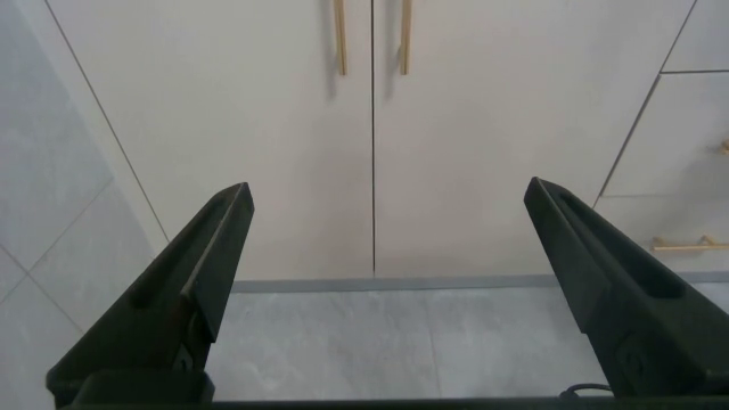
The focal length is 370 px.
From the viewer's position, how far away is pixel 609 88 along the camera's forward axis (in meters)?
0.487

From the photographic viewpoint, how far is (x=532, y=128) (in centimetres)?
52.8

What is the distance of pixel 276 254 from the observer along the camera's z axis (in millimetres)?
694

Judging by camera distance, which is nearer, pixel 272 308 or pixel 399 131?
pixel 399 131

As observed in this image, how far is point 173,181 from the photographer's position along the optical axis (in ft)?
1.909

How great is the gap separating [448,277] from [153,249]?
1.885 ft

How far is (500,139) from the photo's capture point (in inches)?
21.29

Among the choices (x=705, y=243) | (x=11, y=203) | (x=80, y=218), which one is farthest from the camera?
(x=705, y=243)

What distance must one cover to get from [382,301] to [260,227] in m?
0.332

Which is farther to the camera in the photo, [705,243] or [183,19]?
[705,243]

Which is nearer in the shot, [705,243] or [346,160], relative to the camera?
[346,160]

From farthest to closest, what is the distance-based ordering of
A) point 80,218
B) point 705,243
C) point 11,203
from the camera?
1. point 705,243
2. point 80,218
3. point 11,203

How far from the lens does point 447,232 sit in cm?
66.9

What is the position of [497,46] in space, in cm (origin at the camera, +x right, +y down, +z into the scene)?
(16.9, -20.9, 45.5)

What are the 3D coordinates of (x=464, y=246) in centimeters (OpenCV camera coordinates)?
(19.2, 6.5, 69.1)

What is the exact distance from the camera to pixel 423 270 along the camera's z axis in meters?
0.738

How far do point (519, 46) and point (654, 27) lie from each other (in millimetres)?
163

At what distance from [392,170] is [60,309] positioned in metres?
0.500

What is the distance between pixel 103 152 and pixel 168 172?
0.095 m

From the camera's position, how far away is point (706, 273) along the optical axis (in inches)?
31.91

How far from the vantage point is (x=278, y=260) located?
27.78 inches

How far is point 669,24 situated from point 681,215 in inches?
15.32

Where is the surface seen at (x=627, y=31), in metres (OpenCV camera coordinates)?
(0.327, -0.223, 0.440)
